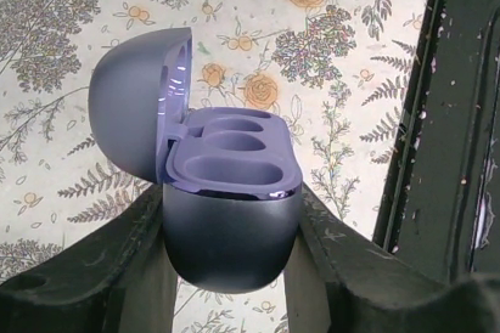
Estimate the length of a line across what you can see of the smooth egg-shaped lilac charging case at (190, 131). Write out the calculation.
Actual span ≈ 6.3 cm
Opposite edges: (132, 39), (279, 274)
Span in pixels = sqrt((279 - 132)^2 + (274 - 39)^2) = 277 px
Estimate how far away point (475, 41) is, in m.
0.460
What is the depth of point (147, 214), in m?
0.109
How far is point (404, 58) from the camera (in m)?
0.444
